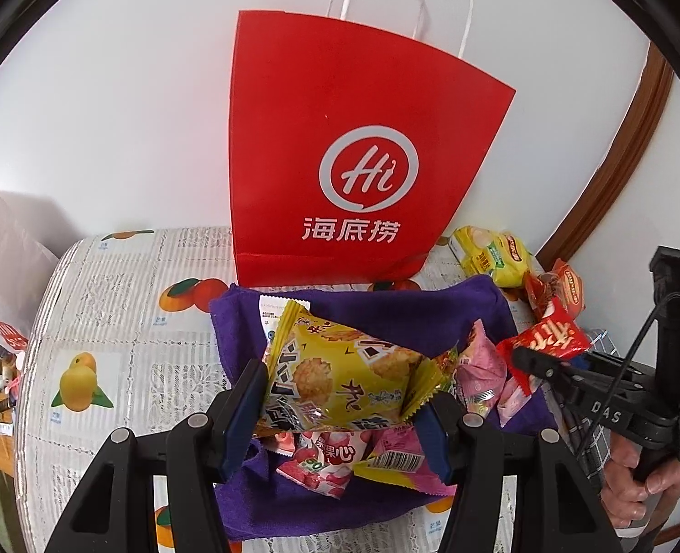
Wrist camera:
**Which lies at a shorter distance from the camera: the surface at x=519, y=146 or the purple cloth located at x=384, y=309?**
The purple cloth located at x=384, y=309.

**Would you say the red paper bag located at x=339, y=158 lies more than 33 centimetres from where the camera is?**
No.

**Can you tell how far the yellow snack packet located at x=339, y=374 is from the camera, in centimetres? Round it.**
10 centimetres.

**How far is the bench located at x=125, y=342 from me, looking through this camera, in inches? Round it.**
9 inches.

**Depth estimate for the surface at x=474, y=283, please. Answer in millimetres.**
351 millimetres.

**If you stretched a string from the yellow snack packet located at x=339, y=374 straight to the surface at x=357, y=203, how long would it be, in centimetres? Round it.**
18 centimetres.

